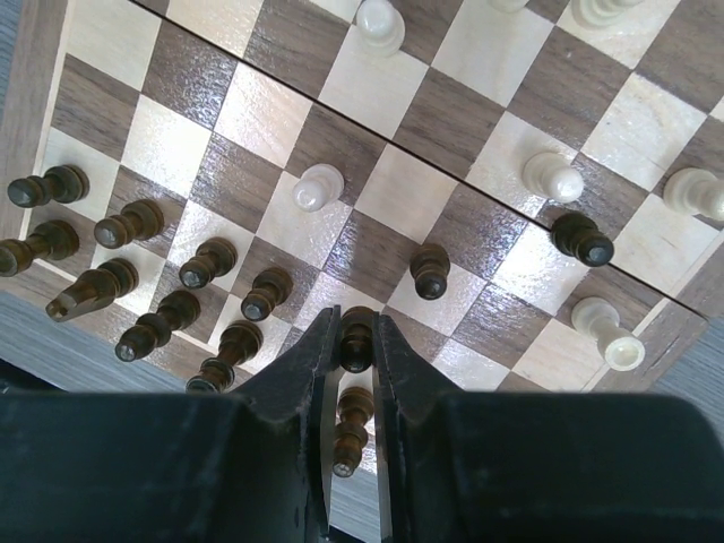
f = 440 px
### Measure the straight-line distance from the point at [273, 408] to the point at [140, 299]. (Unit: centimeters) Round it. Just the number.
15

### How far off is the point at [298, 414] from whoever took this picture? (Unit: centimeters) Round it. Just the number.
7

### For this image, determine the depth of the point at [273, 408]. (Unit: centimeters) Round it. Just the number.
7

